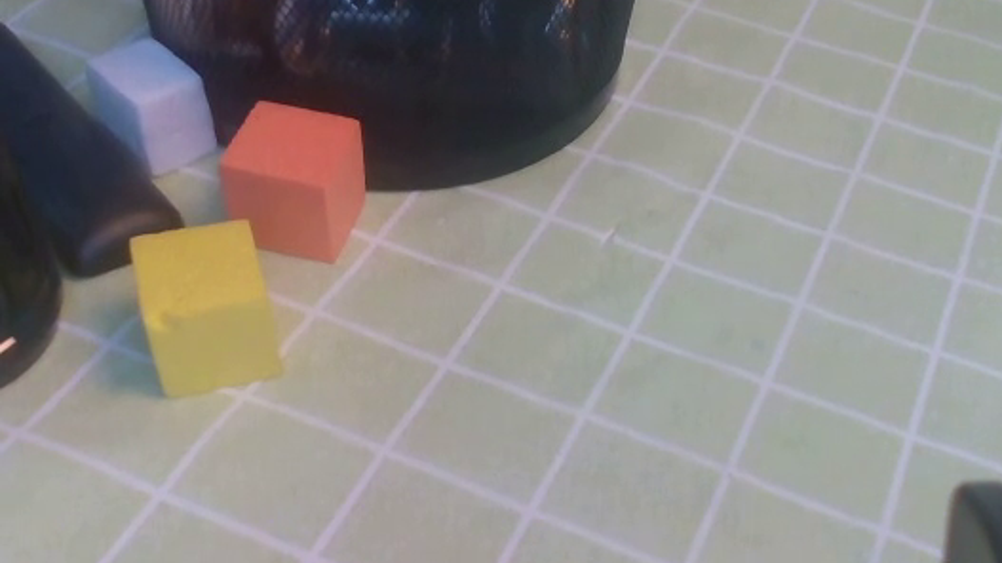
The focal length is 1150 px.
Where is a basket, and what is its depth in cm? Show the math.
Pixel: (495, 90)
Opposite edges: (153, 34), (626, 34)
Apparent size = 626 − 153 = 473 px
Physical size ≈ 17.7 cm
Distance from the camera = focal length × physical size / apparent size = 1150 × 17.7 / 473 = 43.0 cm
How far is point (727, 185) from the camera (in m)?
0.449
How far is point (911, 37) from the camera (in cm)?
52.8
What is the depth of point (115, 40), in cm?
47.6
